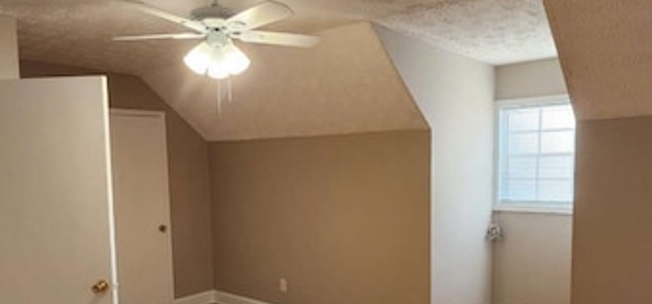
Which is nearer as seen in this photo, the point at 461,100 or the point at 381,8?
the point at 381,8

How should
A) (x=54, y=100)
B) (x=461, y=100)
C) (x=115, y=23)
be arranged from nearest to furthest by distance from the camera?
(x=54, y=100) → (x=115, y=23) → (x=461, y=100)

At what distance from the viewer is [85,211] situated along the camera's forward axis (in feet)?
8.30

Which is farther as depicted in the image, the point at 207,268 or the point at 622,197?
the point at 207,268

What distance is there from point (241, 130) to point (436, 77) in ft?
6.32

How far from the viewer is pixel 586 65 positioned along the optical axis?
8.64ft

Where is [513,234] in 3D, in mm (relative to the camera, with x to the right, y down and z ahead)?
(1608, 713, 4300)

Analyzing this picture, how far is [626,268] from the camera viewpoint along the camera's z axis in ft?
9.21

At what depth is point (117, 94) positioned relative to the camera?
446 cm

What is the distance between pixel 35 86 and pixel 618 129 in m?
3.06

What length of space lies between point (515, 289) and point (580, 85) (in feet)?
7.19

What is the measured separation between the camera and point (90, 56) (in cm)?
392

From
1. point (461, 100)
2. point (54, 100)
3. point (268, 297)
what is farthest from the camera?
point (268, 297)

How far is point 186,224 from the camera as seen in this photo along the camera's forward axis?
16.4 feet

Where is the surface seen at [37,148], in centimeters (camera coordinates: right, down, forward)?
(-143, -1, 253)

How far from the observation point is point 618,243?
2.83 m

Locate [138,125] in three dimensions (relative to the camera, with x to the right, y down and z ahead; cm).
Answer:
(-169, -23, 463)

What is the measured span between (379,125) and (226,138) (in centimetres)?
180

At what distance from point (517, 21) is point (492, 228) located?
1.94 meters

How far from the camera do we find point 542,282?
414cm

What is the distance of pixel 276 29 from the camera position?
10.6ft

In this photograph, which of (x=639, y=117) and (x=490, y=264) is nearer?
(x=639, y=117)

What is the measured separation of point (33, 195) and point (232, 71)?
1205mm
